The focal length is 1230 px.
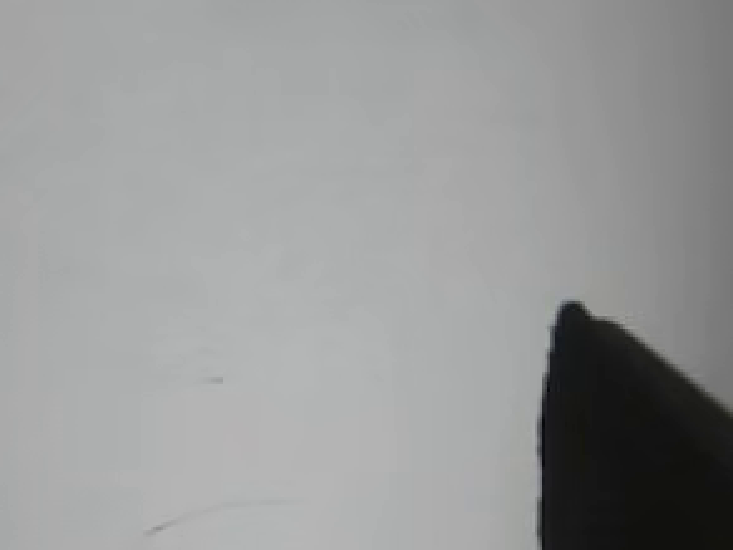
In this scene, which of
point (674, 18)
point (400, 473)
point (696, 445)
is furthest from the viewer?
point (400, 473)

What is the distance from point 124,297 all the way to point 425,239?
0.086 metres

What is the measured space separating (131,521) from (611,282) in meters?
0.151

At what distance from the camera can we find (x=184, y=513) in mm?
361

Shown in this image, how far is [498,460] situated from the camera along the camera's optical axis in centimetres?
35.3

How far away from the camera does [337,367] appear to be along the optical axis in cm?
34.8

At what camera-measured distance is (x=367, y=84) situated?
1.071 feet

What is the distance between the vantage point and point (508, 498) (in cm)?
35.6

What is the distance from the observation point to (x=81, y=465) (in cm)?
35.8

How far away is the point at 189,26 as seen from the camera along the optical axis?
32.3 cm

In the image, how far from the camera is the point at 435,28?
32.2cm

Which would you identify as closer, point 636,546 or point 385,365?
point 636,546

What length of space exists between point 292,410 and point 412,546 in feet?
0.168

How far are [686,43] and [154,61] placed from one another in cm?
13.8

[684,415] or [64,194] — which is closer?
[684,415]

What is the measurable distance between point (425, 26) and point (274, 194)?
61 mm

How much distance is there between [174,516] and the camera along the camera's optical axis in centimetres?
36.1

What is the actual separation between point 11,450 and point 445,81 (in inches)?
6.46

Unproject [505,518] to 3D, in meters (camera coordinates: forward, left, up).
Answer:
(0.357, -0.038, -0.067)

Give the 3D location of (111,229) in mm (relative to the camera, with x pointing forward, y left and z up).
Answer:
(339, 71, 12)

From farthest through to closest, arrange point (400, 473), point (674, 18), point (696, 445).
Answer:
point (400, 473)
point (674, 18)
point (696, 445)

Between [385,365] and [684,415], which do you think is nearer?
[684,415]

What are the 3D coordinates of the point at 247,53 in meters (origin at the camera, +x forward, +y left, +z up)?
(0.325, 0.032, 0.059)
